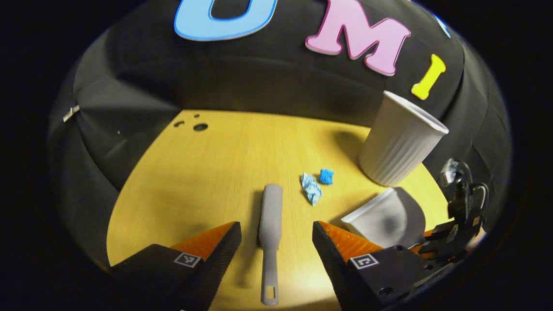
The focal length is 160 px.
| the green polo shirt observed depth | No green polo shirt in this image. |
